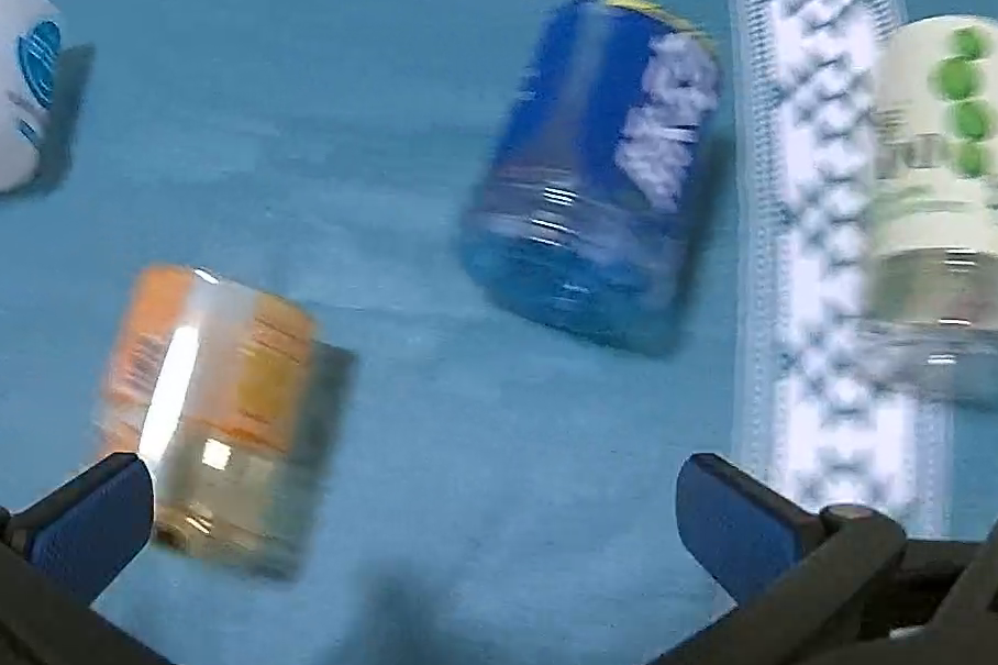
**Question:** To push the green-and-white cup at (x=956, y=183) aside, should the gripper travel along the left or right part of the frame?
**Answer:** right

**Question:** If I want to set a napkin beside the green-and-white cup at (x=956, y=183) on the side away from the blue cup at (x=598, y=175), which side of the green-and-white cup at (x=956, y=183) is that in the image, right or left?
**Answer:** right

